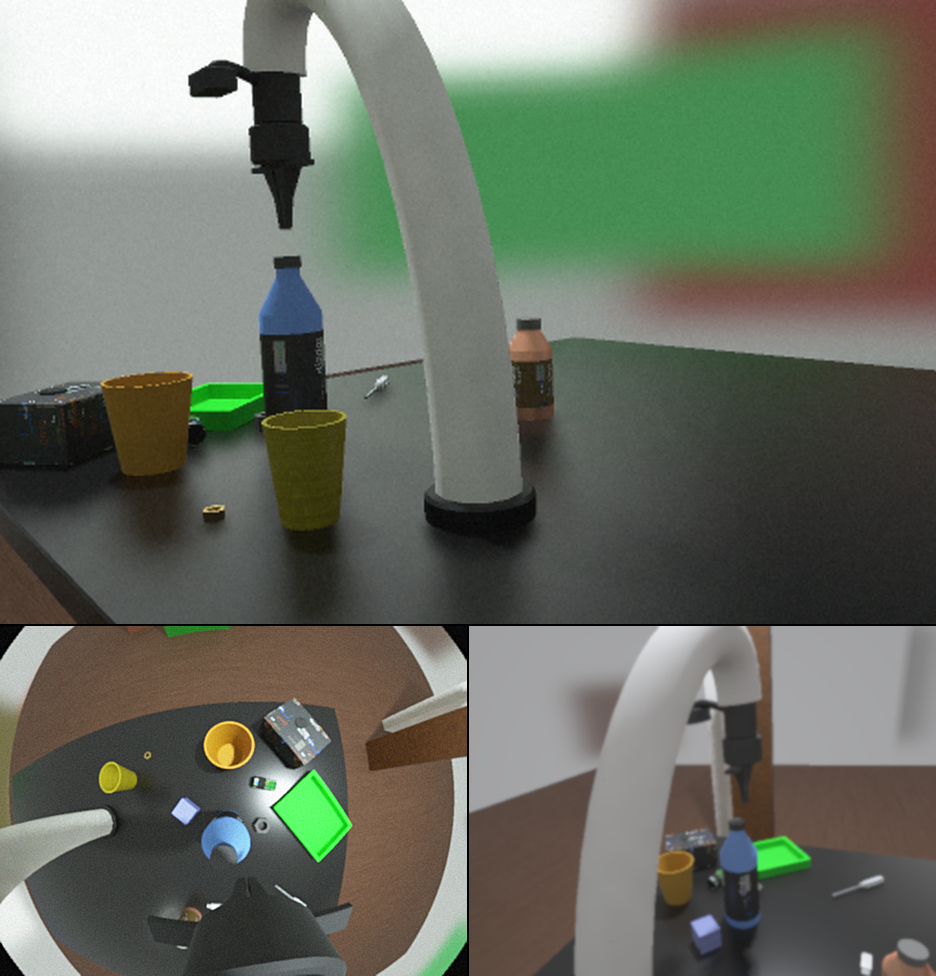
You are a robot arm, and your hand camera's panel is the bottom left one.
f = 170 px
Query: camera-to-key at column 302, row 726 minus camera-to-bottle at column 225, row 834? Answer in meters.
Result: 0.099
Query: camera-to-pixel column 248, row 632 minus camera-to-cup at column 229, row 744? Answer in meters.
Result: 0.747
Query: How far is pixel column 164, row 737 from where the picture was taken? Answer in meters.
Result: 0.372
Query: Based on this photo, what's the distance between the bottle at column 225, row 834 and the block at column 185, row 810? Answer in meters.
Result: 0.161
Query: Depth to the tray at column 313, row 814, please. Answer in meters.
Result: 0.378
